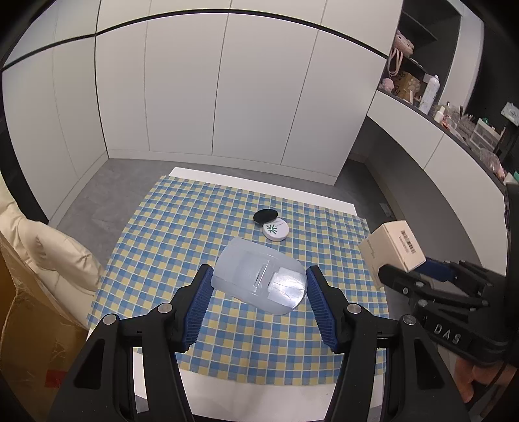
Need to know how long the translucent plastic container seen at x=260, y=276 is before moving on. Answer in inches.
My estimate is 2.1 in.

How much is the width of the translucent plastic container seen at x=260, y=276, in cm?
About 3.4 cm, judging by the image.

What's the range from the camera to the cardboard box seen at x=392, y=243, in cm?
Looks like 14.9 cm.

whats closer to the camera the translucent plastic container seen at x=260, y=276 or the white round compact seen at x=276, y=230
The translucent plastic container is the nearer one.

